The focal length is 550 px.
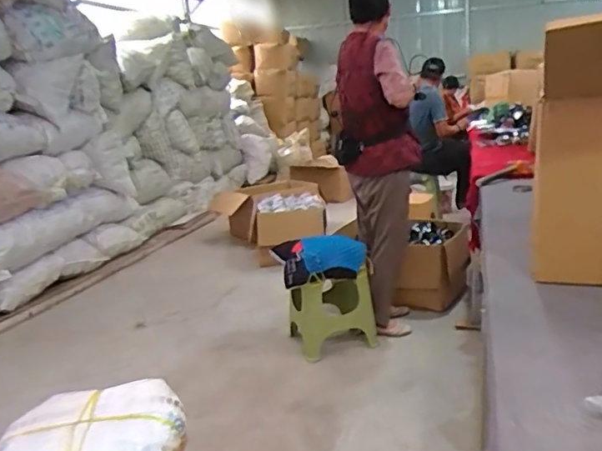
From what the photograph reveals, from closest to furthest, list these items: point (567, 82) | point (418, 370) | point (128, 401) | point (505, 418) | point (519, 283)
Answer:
point (505, 418) < point (567, 82) < point (519, 283) < point (128, 401) < point (418, 370)

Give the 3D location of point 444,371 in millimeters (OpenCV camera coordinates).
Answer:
(604, 612, 2244)

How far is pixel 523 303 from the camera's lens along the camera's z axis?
1.104 metres

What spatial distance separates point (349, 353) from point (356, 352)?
3.2 centimetres

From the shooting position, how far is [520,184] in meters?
2.183

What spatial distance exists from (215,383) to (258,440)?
46.6cm

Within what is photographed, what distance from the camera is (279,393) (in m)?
2.266

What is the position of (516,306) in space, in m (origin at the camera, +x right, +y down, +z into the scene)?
(0.446, 0.168, 1.104)

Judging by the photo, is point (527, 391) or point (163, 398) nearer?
point (527, 391)

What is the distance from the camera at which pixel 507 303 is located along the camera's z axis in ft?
3.668

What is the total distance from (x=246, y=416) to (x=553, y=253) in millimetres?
1385

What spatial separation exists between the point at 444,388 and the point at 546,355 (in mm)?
1308

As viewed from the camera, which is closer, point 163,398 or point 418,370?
point 163,398

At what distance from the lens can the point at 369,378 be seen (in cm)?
231.1

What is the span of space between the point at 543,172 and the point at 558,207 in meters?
0.091

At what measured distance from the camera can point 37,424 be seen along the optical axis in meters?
1.223

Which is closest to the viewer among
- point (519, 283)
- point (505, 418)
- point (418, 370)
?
point (505, 418)

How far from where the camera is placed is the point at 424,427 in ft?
6.239

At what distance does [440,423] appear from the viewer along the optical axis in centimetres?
191.0

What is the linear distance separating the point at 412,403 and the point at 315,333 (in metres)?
0.703

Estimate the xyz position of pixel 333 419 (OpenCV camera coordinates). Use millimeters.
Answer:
(126, 738, 2052)

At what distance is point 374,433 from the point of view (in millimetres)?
1925

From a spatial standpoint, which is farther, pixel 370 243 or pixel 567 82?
pixel 370 243
